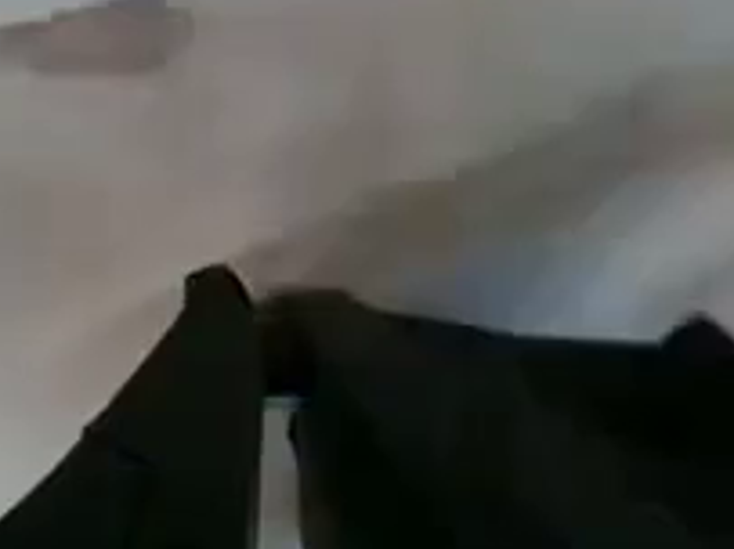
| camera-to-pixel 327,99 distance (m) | 0.171 |
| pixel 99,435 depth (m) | 0.074 |
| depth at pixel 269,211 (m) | 0.172 |
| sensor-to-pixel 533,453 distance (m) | 0.076 |
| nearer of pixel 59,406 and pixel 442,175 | pixel 59,406 |
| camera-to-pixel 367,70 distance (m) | 0.175 |
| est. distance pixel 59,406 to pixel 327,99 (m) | 0.058 |
